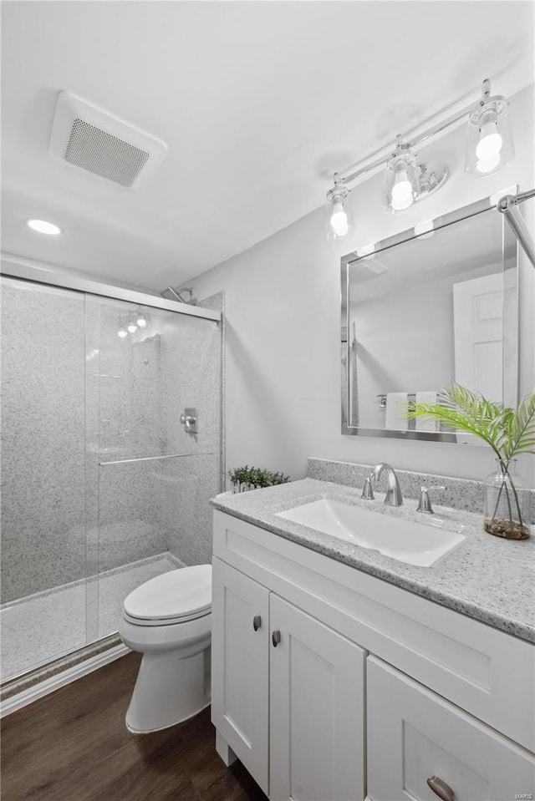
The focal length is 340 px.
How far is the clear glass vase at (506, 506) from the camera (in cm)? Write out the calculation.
Edge pixels: (511, 463), (510, 539)
Real size ≈ 20.6 cm
Size in the image = √((511 - 510)² + (539 - 463)²) = 76 px
Depth = focal length · real size / size in the image = 340 · 20.6 / 76 = 92.2 cm
